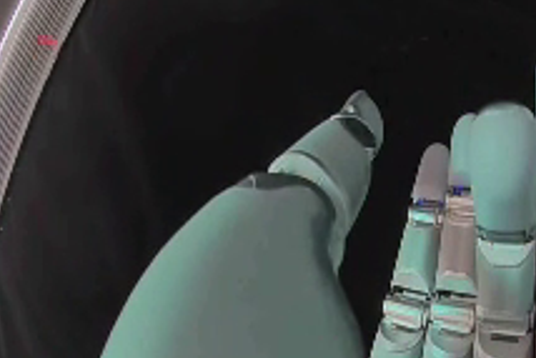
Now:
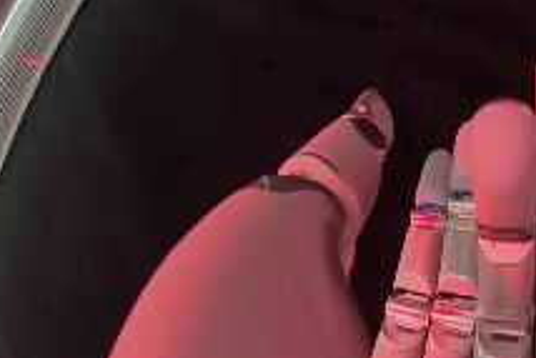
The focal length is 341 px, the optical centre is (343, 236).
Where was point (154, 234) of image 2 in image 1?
[172, 207]
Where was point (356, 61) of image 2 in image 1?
[377, 30]
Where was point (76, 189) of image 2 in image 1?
[92, 165]
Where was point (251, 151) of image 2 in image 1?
[269, 123]
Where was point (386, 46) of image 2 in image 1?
[408, 15]
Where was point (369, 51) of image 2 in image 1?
[390, 20]
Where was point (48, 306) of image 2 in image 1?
[66, 283]
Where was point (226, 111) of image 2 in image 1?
[245, 82]
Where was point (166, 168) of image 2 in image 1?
[184, 142]
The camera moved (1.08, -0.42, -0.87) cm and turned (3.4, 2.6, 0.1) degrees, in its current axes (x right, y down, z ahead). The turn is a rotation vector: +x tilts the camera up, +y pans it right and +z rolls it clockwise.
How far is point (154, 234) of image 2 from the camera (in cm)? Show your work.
In image 1: (172, 207)
Lens distortion: too large to triangulate
Estimated depth ≈ 66.1 cm
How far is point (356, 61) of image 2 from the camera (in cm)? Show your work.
In image 1: (377, 30)
Lens distortion: too large to triangulate
Estimated depth ≈ 64.9 cm
